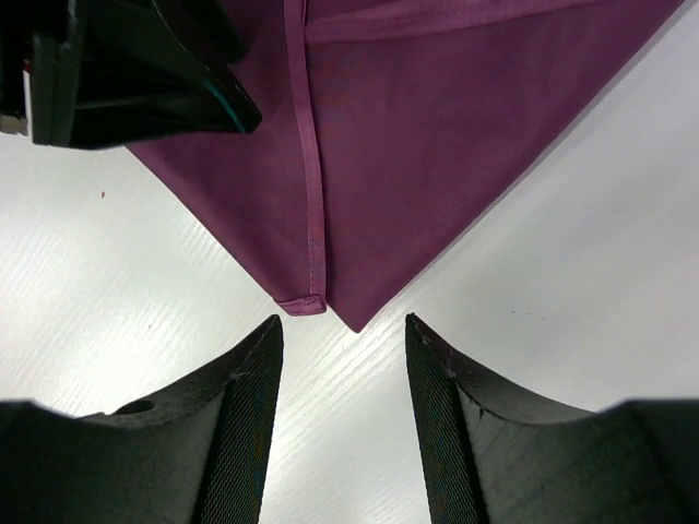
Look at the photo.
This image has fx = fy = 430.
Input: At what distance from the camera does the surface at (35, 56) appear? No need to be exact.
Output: about 115 mm
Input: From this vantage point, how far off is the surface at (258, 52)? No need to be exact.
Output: about 207 mm
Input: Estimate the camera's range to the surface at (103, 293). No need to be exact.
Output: about 264 mm
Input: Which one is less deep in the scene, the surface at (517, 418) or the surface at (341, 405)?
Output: the surface at (517, 418)
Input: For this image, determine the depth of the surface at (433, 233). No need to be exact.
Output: about 208 mm
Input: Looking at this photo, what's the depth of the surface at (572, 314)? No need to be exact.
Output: about 203 mm
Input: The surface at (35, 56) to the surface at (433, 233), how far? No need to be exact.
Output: about 162 mm
